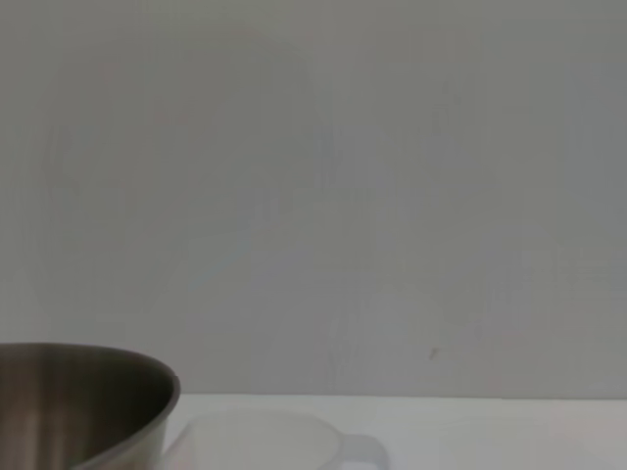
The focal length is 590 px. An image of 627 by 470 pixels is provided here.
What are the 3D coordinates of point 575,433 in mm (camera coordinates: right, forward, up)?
(195, 459, -151)

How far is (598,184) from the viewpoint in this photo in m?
0.477

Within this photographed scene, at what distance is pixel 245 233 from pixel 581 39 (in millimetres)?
305

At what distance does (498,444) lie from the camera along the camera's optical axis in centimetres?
44.3

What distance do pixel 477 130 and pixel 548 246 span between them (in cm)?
11.2

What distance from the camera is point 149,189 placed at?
0.504 m

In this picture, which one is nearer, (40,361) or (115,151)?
(40,361)

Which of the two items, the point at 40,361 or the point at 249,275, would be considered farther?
the point at 249,275

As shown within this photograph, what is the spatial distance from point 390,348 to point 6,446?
0.990 ft

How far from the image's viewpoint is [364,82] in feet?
1.553

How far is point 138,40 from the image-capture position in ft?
1.575

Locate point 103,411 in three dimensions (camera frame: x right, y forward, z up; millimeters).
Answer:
(-113, 313, -92)

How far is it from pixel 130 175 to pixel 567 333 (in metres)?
0.390

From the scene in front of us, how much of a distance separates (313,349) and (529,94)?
27.5cm

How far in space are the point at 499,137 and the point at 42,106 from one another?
0.374 metres

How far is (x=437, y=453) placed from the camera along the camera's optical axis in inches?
16.91

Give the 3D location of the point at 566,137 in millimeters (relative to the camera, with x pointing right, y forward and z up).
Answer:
(194, 471, 78)

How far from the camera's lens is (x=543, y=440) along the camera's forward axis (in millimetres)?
449

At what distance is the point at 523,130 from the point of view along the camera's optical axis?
0.472 m

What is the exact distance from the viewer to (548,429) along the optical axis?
1.524ft

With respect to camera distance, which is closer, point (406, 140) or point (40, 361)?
point (40, 361)
